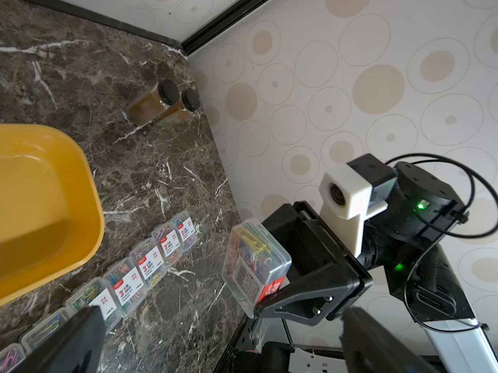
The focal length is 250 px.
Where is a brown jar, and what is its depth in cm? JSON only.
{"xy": [162, 95], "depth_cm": 44.2}
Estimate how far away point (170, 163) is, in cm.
56.0
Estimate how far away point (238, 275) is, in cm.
21.1
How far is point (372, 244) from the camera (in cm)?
27.2
